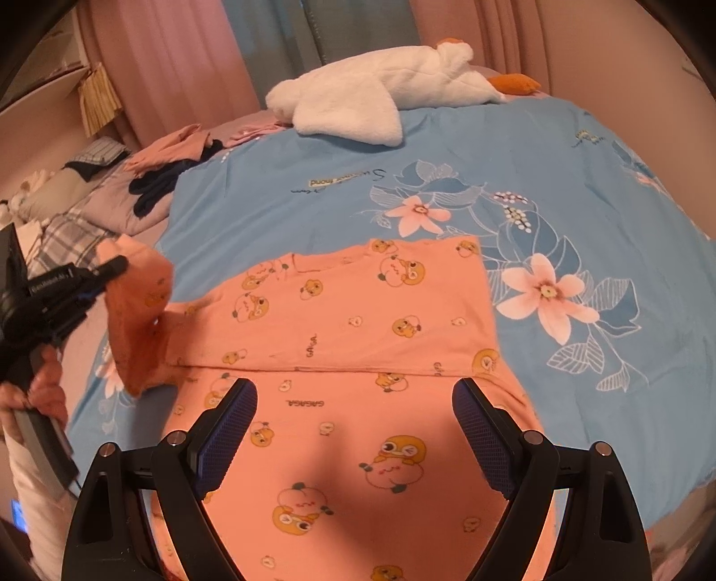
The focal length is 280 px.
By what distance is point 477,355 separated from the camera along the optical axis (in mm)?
209

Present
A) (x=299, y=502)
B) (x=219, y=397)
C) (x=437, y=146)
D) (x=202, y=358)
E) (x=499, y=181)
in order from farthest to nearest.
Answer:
(x=437, y=146)
(x=499, y=181)
(x=202, y=358)
(x=219, y=397)
(x=299, y=502)

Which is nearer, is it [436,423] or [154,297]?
[436,423]

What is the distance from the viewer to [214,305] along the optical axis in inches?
13.23

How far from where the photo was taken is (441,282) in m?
0.262

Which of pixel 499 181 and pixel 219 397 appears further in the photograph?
pixel 499 181

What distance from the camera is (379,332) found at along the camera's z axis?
0.821ft

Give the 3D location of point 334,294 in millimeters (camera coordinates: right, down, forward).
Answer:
(-24, -13, 292)

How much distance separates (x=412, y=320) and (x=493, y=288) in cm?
9.2

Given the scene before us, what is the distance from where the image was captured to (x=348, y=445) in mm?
192

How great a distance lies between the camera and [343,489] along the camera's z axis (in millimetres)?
170

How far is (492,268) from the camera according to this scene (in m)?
0.267

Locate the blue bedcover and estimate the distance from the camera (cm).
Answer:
(313, 188), 47.4 cm

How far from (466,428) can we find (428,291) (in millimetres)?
179

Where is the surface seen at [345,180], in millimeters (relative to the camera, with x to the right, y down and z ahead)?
(-21, -229, 464)

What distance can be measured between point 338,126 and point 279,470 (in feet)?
1.908

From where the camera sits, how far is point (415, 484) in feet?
0.531

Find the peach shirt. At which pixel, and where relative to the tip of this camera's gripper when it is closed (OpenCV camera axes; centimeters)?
[358,322], offset (0.0, -2.2, 13.3)

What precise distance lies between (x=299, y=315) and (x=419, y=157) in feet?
1.250
